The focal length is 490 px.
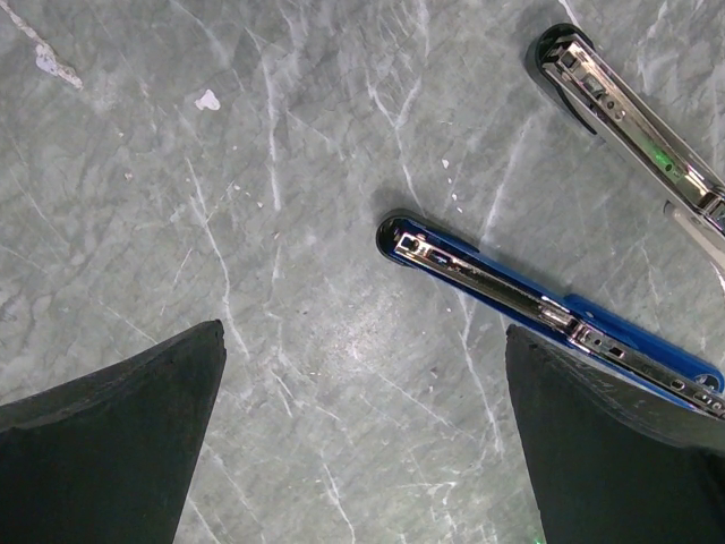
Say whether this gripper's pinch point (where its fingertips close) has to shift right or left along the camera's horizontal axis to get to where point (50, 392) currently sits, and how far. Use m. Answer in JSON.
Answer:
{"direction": "left", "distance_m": 0.059}

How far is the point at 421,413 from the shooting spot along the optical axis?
13.87 inches

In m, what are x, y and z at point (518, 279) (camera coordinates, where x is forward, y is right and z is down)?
(0.289, 0.094, 0.004)

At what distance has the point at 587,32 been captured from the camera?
0.262 metres

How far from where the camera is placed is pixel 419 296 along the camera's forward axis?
31.7 cm

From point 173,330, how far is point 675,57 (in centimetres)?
34.3

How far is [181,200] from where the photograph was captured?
0.289m

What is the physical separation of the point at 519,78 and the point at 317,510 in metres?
0.340

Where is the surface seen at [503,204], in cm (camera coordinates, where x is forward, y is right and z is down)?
(29.6, 8.7, -4.1)

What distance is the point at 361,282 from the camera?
1.024 ft

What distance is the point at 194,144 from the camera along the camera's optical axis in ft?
0.909

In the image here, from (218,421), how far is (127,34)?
0.246m

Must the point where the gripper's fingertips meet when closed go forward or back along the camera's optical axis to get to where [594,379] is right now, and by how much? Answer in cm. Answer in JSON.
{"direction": "back", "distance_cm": 5.3}

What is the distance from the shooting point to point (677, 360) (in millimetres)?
334

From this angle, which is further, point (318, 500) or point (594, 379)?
point (318, 500)

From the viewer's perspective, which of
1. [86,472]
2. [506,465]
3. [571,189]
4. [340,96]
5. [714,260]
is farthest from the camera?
[506,465]

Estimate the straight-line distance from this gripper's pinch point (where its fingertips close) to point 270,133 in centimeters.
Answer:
16.7

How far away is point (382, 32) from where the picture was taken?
25.9 centimetres

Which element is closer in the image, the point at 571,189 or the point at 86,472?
the point at 86,472

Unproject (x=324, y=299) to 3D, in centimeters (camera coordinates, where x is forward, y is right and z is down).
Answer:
(31.6, -2.4, 1.8)

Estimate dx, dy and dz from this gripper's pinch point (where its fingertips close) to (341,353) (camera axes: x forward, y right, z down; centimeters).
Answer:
(18.1, -1.4, 3.6)

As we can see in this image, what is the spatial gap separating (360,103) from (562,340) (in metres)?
0.190

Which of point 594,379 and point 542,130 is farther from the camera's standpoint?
point 542,130

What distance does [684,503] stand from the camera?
0.197 ft

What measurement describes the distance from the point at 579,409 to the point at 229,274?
0.817 ft

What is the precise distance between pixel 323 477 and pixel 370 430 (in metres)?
0.056

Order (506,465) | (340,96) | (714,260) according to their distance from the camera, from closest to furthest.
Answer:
(340,96) → (714,260) → (506,465)
